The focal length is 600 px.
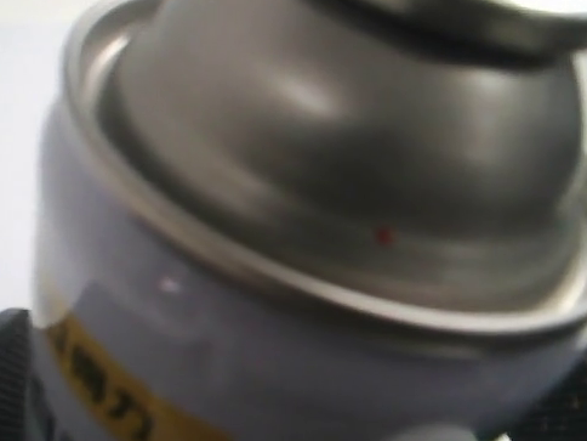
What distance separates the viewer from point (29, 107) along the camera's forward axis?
0.259m

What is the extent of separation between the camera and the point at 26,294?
0.187 meters

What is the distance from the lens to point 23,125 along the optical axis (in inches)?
9.79

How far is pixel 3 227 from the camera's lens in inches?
8.05

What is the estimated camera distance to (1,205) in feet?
0.693

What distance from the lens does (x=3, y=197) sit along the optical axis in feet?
0.704

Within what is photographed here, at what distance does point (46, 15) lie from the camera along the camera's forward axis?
1.064ft
